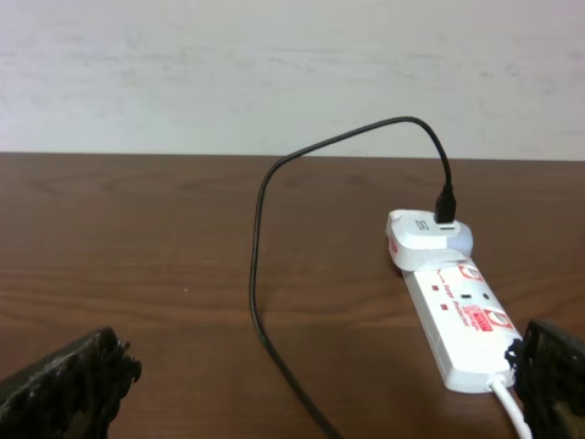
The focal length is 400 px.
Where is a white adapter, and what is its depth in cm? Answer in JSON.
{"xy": [471, 331], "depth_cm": 28.6}
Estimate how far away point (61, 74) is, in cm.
54.8
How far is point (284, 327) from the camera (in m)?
0.32
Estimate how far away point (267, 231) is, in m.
0.43
